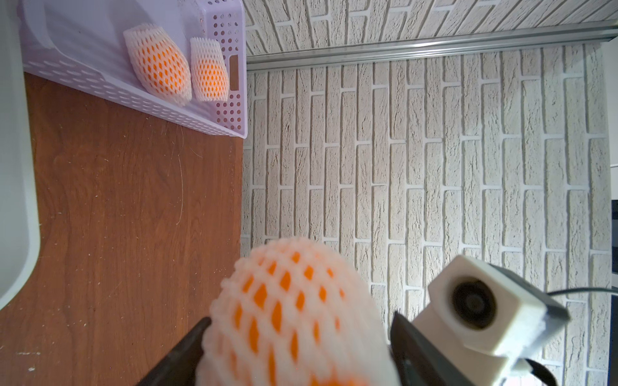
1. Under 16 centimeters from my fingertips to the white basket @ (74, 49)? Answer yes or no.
no
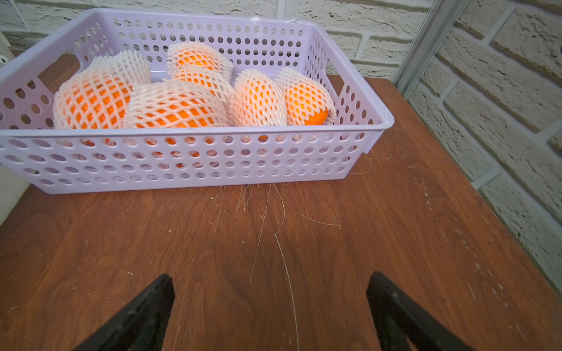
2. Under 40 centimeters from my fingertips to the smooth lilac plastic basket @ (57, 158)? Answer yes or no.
yes
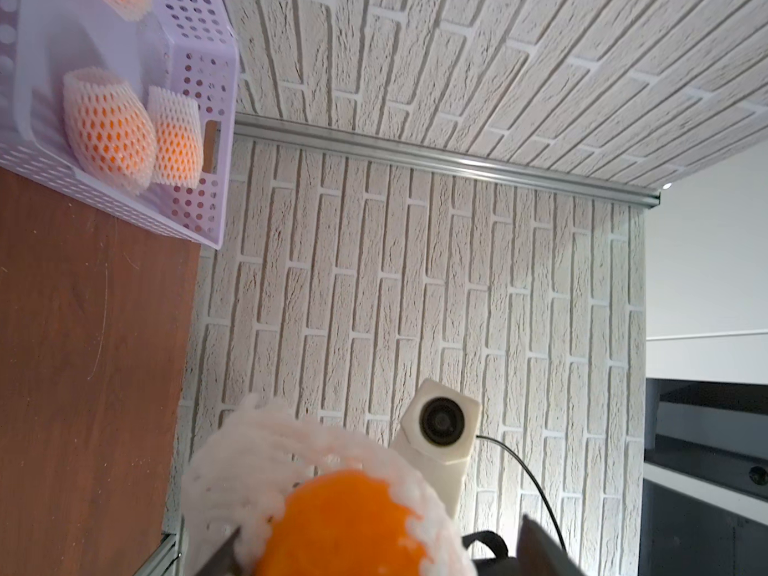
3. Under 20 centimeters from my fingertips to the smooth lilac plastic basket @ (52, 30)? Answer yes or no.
no
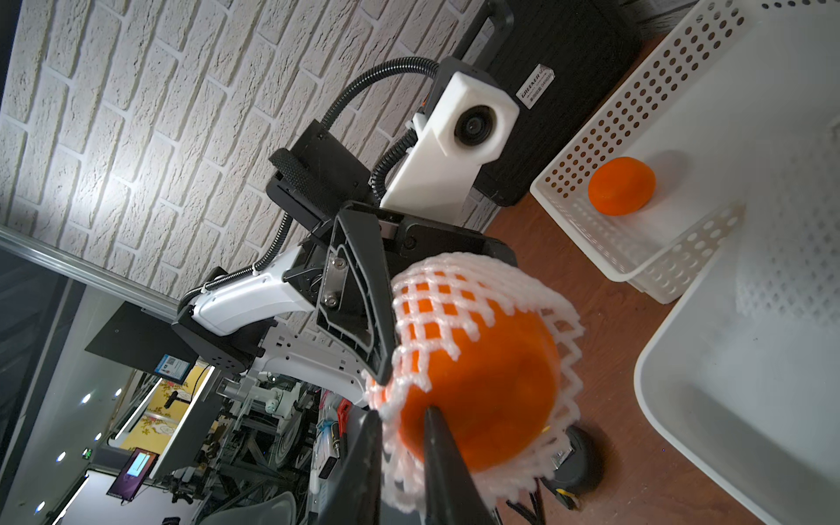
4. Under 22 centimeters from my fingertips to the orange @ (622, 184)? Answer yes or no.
no
